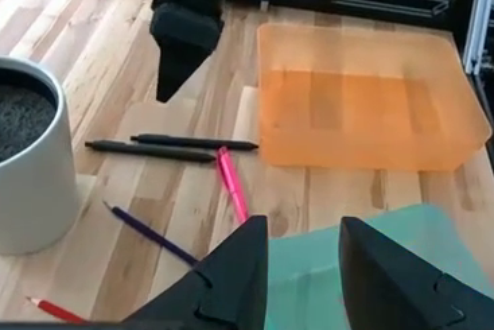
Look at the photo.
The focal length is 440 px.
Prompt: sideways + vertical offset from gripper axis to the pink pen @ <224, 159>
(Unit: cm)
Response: left: 6.3 centimetres, then down: 10.7 centimetres

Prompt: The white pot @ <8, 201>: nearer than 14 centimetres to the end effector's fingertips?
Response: no

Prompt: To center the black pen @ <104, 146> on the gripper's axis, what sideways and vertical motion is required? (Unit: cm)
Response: left: 19.7 centimetres, then down: 9.3 centimetres

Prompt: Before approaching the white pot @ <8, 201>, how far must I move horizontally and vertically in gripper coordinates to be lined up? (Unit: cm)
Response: left: 20.8 centimetres, then down: 8.3 centimetres

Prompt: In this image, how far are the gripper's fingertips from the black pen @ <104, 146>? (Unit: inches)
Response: 16.7 inches

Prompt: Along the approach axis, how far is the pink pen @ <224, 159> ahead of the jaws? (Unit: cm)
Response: 36.0 centimetres

